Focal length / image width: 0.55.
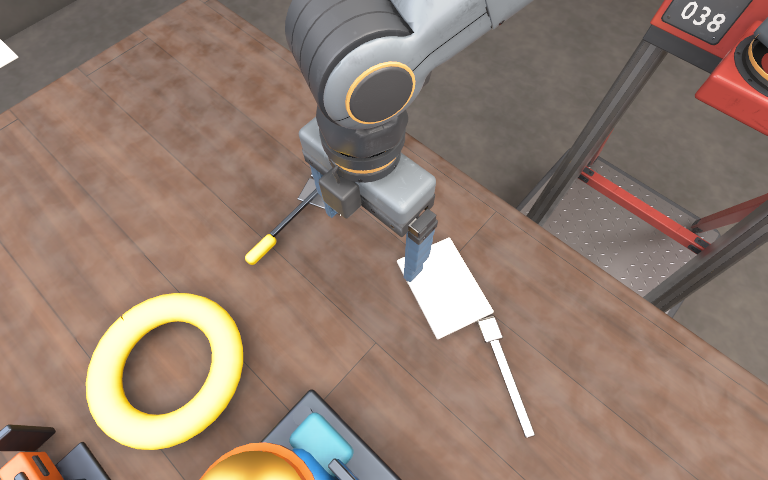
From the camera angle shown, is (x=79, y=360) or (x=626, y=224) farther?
(x=626, y=224)

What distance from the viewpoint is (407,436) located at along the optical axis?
1.799 ft

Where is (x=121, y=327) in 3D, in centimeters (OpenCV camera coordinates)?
(-34.8, 11.6, 57.5)

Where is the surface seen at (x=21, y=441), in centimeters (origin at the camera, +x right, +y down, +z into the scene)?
(-43.0, 23.9, 51.5)

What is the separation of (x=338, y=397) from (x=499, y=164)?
4.363ft

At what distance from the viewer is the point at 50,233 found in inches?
26.90

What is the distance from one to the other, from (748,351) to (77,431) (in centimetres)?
174.4

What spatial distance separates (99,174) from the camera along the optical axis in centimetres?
73.1

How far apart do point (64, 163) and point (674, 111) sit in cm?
207.5

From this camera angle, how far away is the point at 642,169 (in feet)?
5.480

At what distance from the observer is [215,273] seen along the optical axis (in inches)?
25.56

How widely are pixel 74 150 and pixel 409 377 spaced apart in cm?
68.7

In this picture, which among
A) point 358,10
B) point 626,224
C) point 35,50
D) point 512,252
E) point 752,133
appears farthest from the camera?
point 35,50

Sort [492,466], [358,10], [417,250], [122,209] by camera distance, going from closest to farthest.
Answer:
[358,10]
[417,250]
[492,466]
[122,209]

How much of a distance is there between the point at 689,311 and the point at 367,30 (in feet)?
5.247

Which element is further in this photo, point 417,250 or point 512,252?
point 512,252

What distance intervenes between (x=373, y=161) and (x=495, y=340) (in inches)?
14.27

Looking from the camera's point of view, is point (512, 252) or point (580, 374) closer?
point (580, 374)

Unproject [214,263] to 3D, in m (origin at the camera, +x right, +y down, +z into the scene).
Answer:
(-0.256, 0.036, 0.656)

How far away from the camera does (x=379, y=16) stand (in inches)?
9.62

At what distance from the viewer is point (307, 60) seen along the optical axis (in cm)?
26.0

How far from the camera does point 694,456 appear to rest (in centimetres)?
53.3

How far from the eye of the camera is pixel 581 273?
25.18 inches
